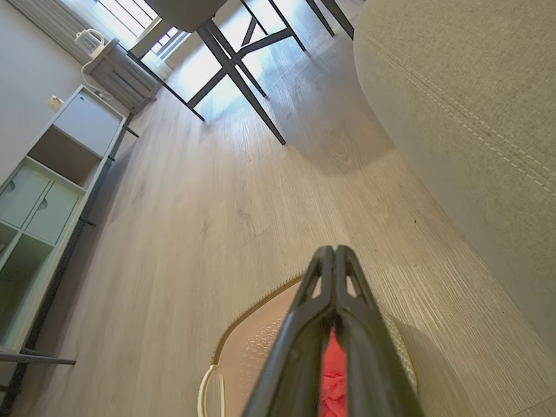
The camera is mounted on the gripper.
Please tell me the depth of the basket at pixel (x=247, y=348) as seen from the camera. 55 centimeters
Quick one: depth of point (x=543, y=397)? 34 centimeters
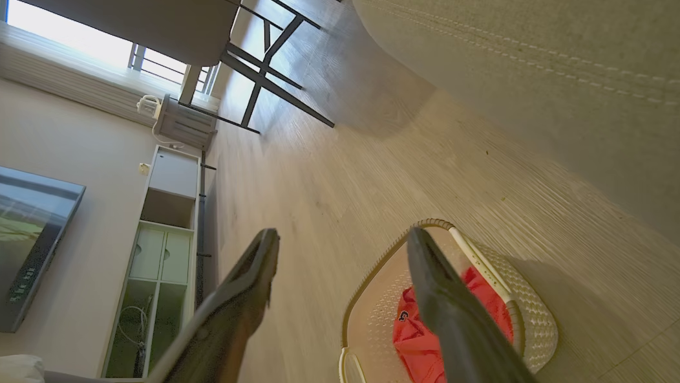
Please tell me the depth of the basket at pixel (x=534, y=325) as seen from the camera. 37 centimeters
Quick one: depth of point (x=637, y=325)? 35 centimeters
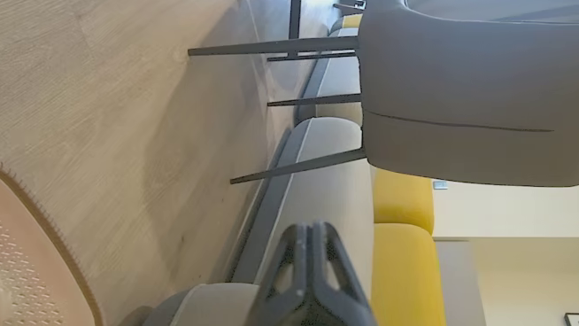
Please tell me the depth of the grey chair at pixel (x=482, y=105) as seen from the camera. 96 centimeters
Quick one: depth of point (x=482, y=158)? 103 centimeters
